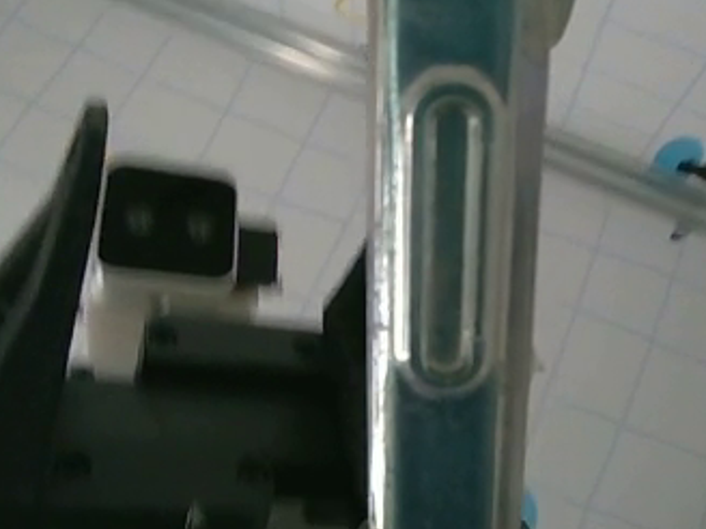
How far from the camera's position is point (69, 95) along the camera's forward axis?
89.7 cm

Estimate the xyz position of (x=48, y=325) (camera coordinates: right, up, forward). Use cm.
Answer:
(-5.9, -1.2, 16.9)

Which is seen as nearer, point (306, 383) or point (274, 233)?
point (306, 383)

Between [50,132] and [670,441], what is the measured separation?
27.09 inches

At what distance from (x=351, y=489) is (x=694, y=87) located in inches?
24.22

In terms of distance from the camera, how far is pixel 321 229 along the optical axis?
0.853 meters

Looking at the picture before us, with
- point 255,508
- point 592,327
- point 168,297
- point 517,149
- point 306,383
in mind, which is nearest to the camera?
point 517,149

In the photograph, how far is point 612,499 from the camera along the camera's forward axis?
762 mm

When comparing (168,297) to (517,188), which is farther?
(168,297)

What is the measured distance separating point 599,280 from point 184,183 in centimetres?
63.6

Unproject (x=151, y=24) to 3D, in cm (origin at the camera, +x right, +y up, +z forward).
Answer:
(-21.6, 25.9, 92.5)

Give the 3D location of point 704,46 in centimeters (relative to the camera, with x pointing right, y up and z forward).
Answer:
(28.7, 17.9, 66.3)

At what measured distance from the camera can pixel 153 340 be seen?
22.7 cm

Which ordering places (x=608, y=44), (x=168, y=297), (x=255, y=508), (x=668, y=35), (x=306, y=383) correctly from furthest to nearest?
(x=608, y=44)
(x=668, y=35)
(x=168, y=297)
(x=306, y=383)
(x=255, y=508)

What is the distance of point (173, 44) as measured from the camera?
0.919m

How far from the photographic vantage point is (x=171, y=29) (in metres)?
0.925

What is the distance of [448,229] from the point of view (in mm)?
58

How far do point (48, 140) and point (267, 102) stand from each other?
0.737 feet

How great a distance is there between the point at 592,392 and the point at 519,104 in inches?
30.86

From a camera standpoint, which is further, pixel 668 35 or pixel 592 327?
pixel 592 327

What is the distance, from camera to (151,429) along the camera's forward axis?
0.207 metres

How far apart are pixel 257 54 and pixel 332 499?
0.757 meters

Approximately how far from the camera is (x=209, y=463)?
20.1 cm
